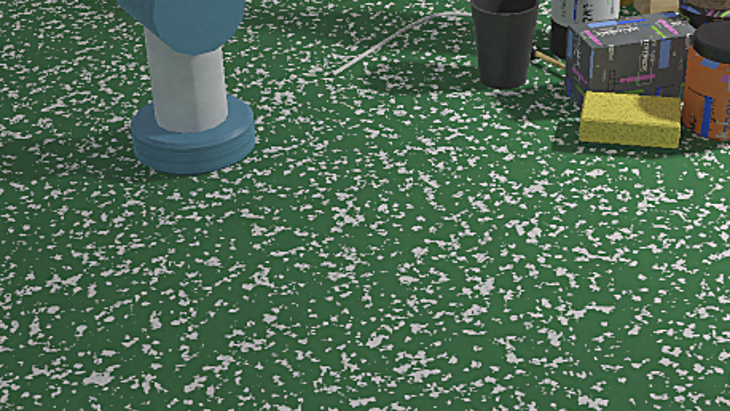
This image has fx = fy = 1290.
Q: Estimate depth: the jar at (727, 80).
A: Roughly 124 cm from the viewpoint.
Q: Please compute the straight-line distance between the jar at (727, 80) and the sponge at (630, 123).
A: Roughly 10 cm in a straight line.
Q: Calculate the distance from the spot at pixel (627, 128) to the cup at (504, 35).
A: It's about 18 cm.
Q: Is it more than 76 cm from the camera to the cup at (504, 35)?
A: Yep.
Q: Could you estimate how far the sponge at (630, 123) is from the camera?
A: Approximately 125 cm.
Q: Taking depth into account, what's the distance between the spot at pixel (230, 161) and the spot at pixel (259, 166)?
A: The distance is about 3 cm.
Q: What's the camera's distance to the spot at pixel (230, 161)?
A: 126 cm from the camera.
